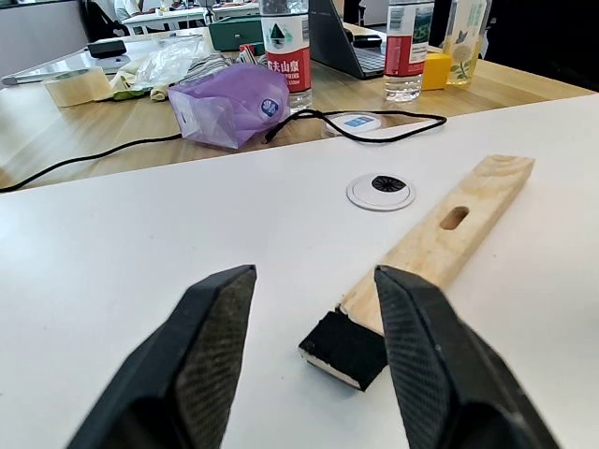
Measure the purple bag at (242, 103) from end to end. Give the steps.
Real size ≈ 15.5 cm
Edge pixels: (180, 126), (288, 88)
Size in pixels = sqrt((288 - 180)^2 + (126 - 88)^2) = 114 px
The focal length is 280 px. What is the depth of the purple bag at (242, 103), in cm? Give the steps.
Distance from the camera = focal length * real size / size in pixels = 280 * 15.5 / 114 = 38.1 cm
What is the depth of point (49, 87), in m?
0.60
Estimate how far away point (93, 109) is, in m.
0.57
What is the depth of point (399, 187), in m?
0.25
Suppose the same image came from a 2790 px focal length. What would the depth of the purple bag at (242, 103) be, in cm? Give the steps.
Distance from the camera = focal length * real size / size in pixels = 2790 * 15.5 / 114 = 379.3 cm
